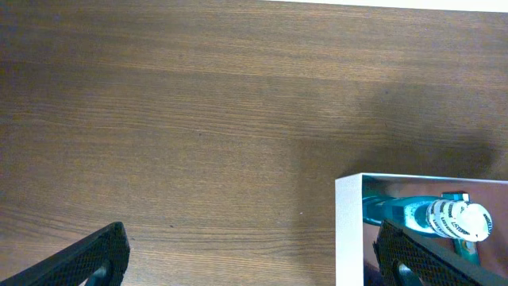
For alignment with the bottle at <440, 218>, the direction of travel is right.
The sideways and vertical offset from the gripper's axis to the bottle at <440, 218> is 6.4 in to the right and 3.3 in down.
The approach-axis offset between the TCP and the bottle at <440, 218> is 4.0 in.
